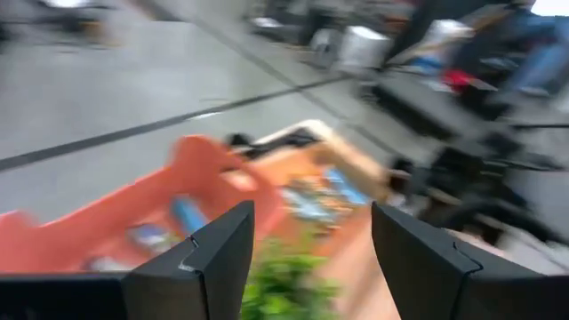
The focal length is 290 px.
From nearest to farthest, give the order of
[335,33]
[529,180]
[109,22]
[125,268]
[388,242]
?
1. [388,242]
2. [125,268]
3. [529,180]
4. [109,22]
5. [335,33]

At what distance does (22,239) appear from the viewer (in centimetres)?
27.1

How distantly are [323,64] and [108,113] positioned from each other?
8.722ft

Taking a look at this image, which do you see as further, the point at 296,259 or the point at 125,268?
the point at 125,268

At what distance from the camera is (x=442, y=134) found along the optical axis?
0.843m

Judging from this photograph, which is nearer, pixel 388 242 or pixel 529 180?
pixel 388 242

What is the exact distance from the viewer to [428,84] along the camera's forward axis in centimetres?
109.0

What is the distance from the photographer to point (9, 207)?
1.199m

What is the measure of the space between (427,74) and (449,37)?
14.3 cm

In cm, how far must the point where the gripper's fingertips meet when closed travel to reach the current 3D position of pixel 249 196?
33.0

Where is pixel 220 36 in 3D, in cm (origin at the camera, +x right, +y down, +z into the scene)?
(-82.1, -157.2, 356.3)

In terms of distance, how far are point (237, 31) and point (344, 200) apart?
12.746 feet

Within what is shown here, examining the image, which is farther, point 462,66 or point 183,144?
point 462,66

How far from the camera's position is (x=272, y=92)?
2.888m

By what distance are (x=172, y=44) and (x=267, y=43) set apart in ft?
4.599

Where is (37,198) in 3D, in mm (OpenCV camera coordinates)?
(-1112, 162, 1271)

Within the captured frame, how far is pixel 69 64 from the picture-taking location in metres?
2.087

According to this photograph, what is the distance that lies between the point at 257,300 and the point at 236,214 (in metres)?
0.196

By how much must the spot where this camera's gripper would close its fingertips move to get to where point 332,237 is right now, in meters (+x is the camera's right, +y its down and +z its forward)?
(0.076, 0.122, 0.428)

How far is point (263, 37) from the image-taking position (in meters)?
4.077

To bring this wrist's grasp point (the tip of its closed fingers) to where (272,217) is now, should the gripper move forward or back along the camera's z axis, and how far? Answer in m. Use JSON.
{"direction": "forward", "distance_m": 0.267}

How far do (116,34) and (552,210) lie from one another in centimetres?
329.8

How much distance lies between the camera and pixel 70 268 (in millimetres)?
332

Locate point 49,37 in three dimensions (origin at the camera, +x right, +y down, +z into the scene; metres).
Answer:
(-1.886, -0.989, 2.260)

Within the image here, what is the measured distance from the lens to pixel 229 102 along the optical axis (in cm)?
244.6

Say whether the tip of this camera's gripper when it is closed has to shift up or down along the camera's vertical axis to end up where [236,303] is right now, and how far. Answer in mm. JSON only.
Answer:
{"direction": "down", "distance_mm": 22}

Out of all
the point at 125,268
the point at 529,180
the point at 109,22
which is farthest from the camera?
the point at 109,22
